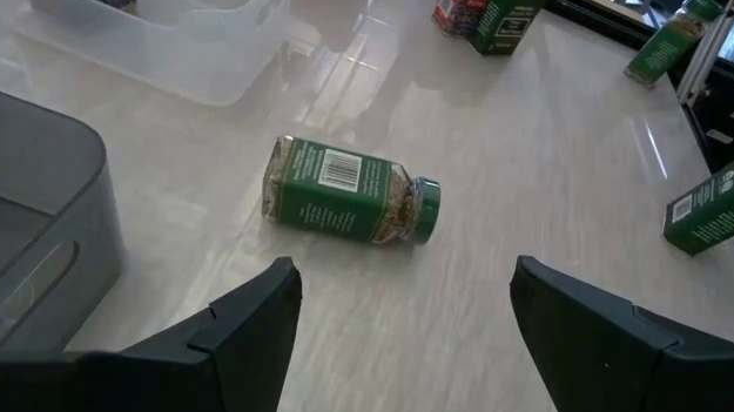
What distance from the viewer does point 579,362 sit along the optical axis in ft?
0.25

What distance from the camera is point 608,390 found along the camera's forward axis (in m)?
0.07

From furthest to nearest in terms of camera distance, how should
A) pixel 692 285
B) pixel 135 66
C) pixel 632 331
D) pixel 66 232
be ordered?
1. pixel 692 285
2. pixel 135 66
3. pixel 66 232
4. pixel 632 331

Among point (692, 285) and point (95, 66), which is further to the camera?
point (692, 285)

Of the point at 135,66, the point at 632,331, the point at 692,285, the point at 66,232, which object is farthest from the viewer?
the point at 692,285

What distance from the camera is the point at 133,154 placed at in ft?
0.82

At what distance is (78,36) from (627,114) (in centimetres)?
55.9

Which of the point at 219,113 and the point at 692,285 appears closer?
the point at 219,113

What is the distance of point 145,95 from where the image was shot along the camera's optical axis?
0.28 m

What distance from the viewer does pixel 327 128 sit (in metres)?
0.31

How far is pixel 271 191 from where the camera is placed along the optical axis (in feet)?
0.73

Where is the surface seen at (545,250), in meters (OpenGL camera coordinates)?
(0.140, -0.035, -0.295)

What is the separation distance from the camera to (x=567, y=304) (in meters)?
0.08

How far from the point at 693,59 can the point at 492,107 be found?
40.0 centimetres

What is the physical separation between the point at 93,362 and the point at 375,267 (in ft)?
0.71

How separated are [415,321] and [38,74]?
0.31 meters

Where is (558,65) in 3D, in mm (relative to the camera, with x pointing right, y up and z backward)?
(247, 182, -488)

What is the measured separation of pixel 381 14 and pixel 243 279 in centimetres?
35.6

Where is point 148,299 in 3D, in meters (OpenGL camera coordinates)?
(-0.117, -0.050, -0.202)

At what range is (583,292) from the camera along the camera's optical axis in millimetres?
79

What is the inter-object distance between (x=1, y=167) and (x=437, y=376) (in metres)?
0.22

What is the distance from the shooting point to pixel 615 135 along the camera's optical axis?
42.4cm

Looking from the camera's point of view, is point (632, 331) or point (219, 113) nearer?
point (632, 331)
